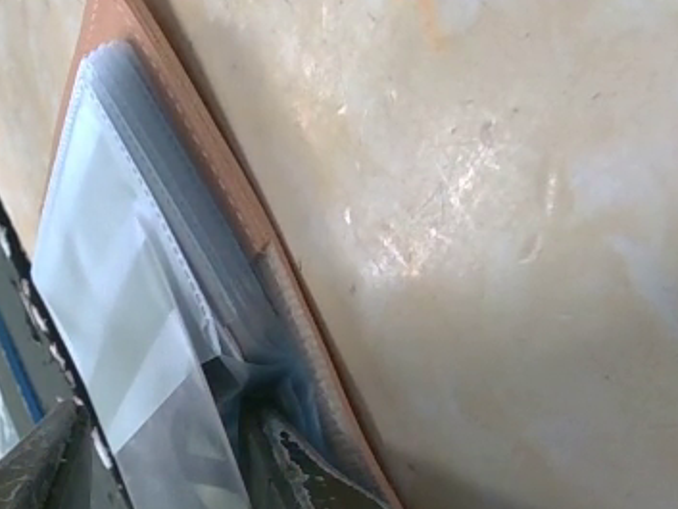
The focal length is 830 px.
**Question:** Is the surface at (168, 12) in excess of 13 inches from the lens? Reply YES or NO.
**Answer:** NO

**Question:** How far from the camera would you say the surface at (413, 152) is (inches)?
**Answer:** ~3.9 inches

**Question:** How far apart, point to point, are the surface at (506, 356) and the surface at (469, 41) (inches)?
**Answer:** ~1.3 inches

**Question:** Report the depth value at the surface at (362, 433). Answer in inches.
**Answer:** ~4.9 inches

